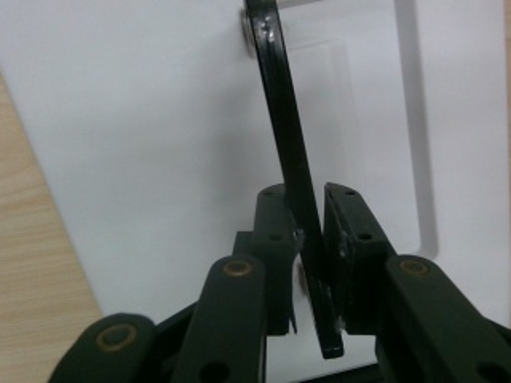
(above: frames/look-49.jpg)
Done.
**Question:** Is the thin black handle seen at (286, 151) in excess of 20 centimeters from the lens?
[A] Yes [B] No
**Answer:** B

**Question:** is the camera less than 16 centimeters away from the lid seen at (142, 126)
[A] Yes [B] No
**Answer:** A

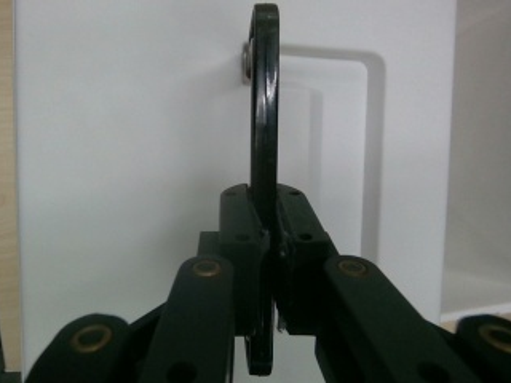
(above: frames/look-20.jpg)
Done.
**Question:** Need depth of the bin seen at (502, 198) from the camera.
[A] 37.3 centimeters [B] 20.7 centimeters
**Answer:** A

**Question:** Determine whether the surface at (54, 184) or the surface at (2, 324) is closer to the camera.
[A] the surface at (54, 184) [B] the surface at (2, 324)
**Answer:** A

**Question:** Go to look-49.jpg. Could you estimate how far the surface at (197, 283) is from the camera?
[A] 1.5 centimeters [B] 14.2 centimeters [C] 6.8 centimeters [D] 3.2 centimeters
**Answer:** B

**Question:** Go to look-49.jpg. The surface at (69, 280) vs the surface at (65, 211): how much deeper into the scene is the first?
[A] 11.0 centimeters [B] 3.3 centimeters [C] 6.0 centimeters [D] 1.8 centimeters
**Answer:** B

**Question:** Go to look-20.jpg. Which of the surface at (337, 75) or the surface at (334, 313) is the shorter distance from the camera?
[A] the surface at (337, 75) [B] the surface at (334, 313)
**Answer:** B

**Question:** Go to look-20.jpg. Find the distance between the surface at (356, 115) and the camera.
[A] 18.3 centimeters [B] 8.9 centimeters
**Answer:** A

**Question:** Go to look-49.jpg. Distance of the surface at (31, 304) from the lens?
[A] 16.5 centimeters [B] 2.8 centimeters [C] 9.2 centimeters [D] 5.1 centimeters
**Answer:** A

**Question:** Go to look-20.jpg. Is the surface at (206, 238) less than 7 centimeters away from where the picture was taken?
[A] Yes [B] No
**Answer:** B

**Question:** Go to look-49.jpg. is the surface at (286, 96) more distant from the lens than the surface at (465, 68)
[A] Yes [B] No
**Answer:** B

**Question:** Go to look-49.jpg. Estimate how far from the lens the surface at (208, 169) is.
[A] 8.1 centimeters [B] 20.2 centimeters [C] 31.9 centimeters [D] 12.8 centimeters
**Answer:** D

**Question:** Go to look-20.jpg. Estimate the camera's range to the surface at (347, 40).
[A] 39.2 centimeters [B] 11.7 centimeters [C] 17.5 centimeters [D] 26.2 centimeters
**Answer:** C

